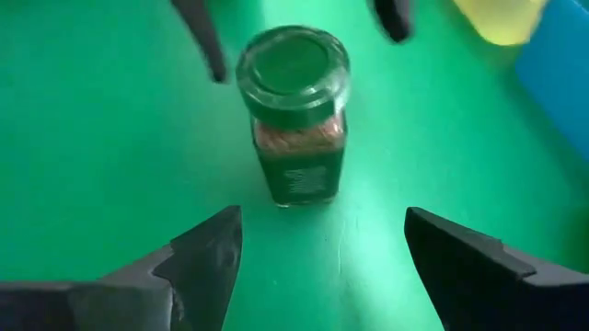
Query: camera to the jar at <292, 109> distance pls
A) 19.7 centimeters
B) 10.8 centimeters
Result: B
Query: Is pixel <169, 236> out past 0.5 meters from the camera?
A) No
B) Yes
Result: A
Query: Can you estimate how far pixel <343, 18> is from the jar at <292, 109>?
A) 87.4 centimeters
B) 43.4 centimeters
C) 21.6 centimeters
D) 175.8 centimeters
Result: C
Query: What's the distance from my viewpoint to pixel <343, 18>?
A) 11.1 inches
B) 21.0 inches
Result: A
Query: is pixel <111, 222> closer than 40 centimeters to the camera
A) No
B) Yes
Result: B
